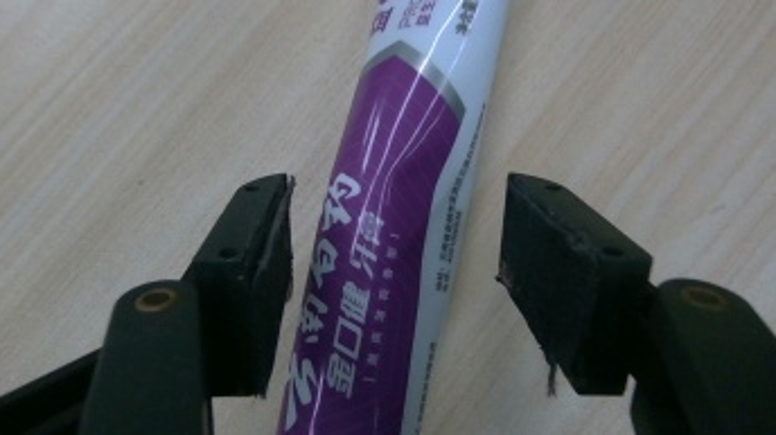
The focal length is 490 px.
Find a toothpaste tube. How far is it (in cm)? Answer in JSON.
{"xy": [402, 170], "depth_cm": 10.4}
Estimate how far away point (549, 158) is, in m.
0.131
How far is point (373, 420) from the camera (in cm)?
9.7
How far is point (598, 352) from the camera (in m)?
0.071
